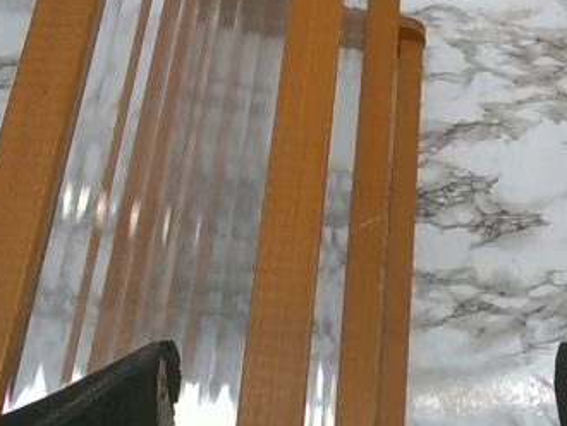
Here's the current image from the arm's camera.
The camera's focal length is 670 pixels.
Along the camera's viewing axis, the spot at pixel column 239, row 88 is ten inches out.
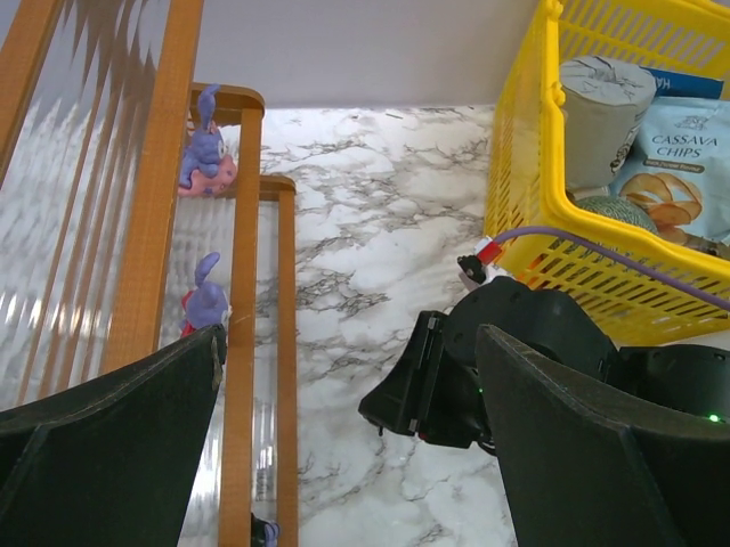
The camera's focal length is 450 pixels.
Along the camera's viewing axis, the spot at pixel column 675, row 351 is nine inches out.
